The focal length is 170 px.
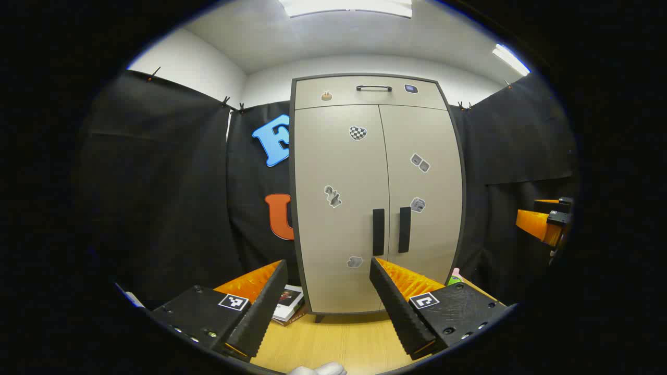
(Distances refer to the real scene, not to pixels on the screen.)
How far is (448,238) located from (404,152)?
1.090 ft

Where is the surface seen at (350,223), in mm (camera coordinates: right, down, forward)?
(51, 101, 423)

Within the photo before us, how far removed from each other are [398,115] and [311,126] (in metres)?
0.256

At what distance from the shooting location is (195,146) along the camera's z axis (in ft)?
1.982

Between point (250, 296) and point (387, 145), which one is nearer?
point (250, 296)

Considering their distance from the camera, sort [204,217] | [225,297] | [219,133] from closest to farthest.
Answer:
1. [225,297]
2. [204,217]
3. [219,133]

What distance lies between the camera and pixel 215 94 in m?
0.921

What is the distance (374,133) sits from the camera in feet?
1.385

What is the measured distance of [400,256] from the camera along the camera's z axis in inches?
16.47

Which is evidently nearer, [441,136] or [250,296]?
[250,296]

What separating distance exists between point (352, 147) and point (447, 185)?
310mm

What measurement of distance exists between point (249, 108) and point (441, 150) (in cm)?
114.6

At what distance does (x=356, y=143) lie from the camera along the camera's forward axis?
0.424 metres

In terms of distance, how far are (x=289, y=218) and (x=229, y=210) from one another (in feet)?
1.280

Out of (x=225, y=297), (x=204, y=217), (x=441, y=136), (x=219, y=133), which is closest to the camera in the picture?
(x=225, y=297)

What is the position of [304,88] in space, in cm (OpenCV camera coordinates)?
(-8.5, -36.9, 43.8)

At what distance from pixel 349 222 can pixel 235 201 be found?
0.766 m

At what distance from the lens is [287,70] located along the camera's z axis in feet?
4.104

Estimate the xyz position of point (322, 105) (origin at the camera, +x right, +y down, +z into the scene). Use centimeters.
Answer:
(-2.5, -28.0, 43.1)

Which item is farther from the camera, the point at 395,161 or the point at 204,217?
the point at 204,217

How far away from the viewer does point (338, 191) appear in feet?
1.391

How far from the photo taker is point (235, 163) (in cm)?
88.1

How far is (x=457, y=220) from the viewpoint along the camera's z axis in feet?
1.303
